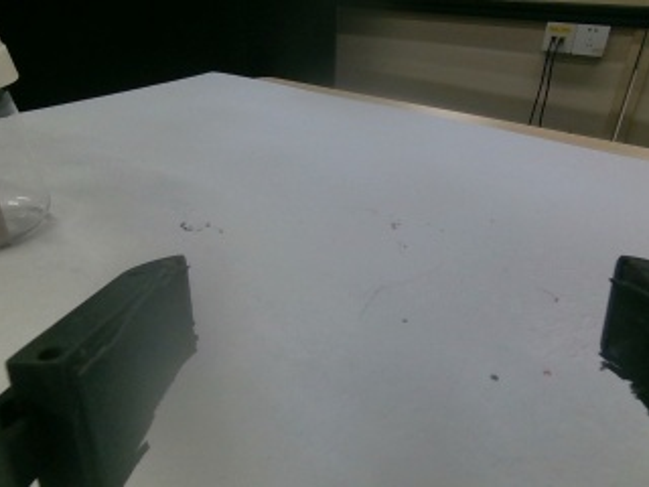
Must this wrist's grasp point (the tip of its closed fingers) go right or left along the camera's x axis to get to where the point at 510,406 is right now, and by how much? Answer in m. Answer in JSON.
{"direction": "right", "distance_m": 0.052}

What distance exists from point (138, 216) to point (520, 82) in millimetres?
1394

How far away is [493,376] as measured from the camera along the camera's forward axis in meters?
0.172

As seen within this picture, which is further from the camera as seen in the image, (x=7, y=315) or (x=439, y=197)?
(x=439, y=197)

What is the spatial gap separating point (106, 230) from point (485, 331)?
0.762ft

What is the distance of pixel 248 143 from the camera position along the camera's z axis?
0.410 metres

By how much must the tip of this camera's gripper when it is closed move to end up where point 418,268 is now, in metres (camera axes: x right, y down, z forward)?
(0.034, 0.007, 0.125)

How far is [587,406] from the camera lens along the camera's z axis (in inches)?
6.20

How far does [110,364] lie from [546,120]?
1.572 m

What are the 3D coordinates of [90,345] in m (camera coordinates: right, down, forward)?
(-0.033, 0.015, 0.065)

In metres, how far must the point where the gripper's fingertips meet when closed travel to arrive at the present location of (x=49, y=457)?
0.076

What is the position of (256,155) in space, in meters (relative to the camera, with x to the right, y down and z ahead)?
(-0.057, -0.076, 0.383)

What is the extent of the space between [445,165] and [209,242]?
0.651 ft

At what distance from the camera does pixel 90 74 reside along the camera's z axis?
0.791 metres

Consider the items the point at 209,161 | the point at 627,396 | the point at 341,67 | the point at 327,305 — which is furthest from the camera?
the point at 341,67

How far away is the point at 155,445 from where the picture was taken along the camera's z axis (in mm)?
156

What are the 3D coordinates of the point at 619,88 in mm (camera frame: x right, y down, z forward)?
(867, -457, 1227)

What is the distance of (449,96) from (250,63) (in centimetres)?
74.8

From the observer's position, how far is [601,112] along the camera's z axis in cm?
128.3

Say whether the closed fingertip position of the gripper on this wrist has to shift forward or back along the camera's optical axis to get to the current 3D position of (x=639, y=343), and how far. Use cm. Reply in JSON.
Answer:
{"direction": "back", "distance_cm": 3.9}

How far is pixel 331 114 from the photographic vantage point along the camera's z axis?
0.481 metres

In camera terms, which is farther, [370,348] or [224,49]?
[224,49]

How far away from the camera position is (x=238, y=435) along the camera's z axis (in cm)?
15.7

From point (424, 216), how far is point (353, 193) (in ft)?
0.185

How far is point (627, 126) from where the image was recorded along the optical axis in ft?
4.138

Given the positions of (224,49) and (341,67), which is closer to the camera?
(224,49)

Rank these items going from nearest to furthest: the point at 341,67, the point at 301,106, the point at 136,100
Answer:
1. the point at 301,106
2. the point at 136,100
3. the point at 341,67
